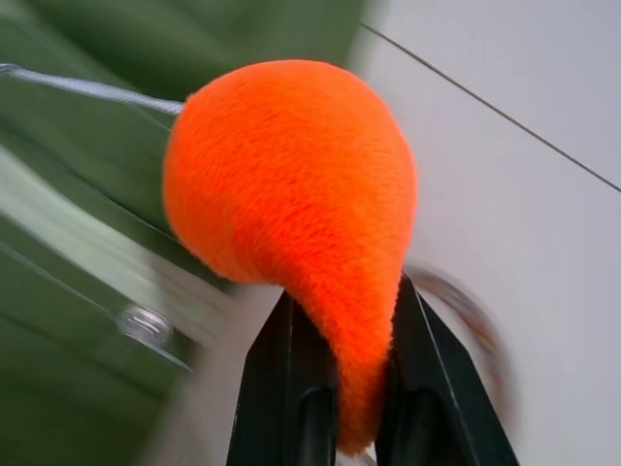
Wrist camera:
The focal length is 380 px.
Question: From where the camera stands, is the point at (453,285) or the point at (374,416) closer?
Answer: The point at (374,416) is closer.

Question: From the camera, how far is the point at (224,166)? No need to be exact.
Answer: Depth: 3in.

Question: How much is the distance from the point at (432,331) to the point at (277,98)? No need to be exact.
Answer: Estimated: 2in.

